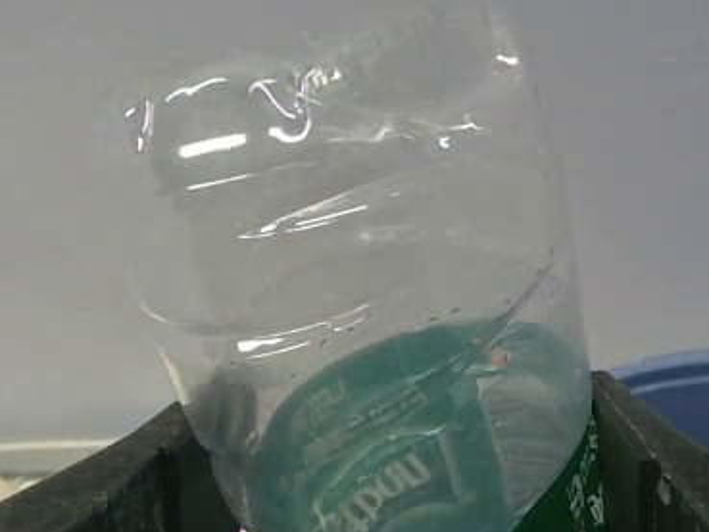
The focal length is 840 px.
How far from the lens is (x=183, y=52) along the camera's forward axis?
0.395 meters

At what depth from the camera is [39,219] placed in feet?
1.739

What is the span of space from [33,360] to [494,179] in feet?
1.504

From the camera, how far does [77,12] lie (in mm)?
393

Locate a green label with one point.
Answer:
(381, 459)

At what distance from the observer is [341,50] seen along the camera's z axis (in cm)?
36.7

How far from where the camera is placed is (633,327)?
47.6 cm

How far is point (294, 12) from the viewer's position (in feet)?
1.184

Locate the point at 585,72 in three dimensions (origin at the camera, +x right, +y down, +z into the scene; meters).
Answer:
(0.098, -0.082, 0.345)

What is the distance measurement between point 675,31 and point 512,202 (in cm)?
11.0

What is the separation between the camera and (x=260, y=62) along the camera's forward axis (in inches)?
15.12

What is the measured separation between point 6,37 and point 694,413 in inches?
13.86

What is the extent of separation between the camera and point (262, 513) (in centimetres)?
11.3

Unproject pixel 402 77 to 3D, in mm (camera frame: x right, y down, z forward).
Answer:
(22, -81, 363)

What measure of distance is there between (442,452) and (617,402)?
28 millimetres
